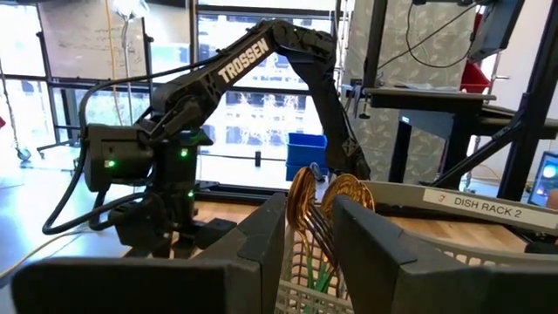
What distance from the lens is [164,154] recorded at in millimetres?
362

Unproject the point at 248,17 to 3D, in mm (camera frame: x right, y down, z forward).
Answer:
(-366, -1551, 3066)

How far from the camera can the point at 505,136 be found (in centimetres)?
59.2

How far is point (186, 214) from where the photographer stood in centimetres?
38.9

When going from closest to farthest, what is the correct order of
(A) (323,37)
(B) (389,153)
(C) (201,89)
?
1. (C) (201,89)
2. (A) (323,37)
3. (B) (389,153)

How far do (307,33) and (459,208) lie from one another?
13.77 inches

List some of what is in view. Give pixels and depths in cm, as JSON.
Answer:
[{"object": "caddy", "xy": [316, 299], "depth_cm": 23.4}]

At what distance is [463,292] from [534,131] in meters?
0.740

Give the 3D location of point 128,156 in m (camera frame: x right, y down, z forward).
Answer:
(-0.181, -0.004, 0.333)

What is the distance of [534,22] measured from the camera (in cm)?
234.2

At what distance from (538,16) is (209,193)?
3109 millimetres

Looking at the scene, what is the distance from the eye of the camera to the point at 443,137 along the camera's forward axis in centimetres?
108.6

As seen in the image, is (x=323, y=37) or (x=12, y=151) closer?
(x=323, y=37)

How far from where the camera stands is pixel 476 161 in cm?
60.4

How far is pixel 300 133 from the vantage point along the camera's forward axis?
2939 millimetres

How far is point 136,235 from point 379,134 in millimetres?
1504

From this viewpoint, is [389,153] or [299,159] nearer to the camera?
[389,153]

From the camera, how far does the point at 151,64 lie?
3071 millimetres
